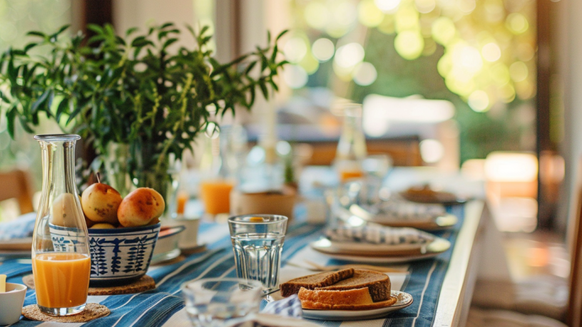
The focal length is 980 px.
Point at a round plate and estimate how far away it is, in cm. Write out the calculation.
Location: (379, 248)
Endpoints: (310, 246), (448, 248)
Size in pixels = sqrt((448 - 310)^2 + (248 - 246)^2) = 138 px
Physical size: about 22.9 cm
Depth = focal length * physical size / size in pixels = 980 * 22.9 / 138 = 162.6 cm
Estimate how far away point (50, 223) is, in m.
1.279
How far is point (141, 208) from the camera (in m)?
1.394
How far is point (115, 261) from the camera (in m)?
1.410
